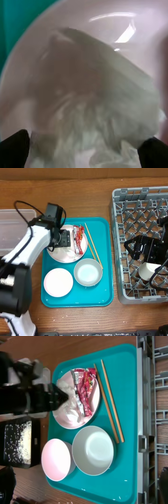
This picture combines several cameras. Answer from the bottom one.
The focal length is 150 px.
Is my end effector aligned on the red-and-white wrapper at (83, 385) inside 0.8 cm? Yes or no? No
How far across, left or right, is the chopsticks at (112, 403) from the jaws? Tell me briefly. Probably 6.7 cm right.
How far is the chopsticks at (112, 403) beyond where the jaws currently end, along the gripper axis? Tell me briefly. About 30.9 cm, forward only.
